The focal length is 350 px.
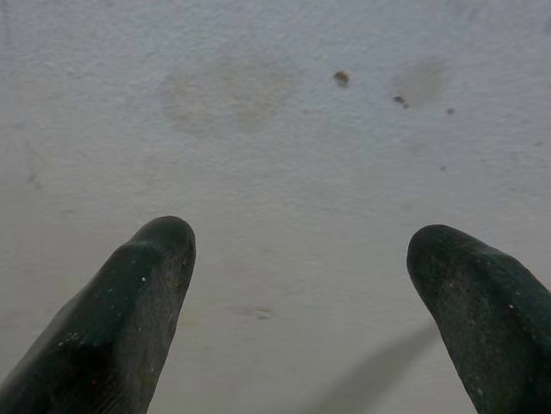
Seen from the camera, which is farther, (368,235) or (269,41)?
(368,235)

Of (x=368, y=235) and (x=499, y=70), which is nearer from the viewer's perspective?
(x=499, y=70)

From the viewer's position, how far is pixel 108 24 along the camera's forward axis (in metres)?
0.180

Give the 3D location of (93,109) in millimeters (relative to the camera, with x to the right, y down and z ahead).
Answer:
(-110, -56, 204)

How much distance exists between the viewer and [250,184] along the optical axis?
0.221m

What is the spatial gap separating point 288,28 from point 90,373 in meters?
0.169

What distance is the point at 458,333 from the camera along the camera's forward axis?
3.14 inches

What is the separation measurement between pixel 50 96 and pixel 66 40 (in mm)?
35

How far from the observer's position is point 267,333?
0.288 m

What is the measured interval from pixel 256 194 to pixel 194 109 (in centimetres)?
6.3

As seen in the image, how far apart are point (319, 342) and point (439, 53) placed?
0.223 metres

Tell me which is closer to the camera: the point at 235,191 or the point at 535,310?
the point at 535,310

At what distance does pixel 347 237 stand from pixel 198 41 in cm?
14.6

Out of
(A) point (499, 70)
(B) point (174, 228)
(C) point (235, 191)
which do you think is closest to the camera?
(B) point (174, 228)

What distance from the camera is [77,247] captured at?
25.8 cm

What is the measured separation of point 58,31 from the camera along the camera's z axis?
0.604 ft

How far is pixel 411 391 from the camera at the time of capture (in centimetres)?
30.3

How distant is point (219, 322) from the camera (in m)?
0.286

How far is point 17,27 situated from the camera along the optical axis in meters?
0.185

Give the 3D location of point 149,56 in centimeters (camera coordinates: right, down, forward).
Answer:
(-7.1, -7.9, 18.7)

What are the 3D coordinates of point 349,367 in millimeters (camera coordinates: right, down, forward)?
(58, 138, 298)

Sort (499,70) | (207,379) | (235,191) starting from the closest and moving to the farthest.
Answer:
(499,70) → (235,191) → (207,379)

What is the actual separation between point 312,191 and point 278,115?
0.052 metres
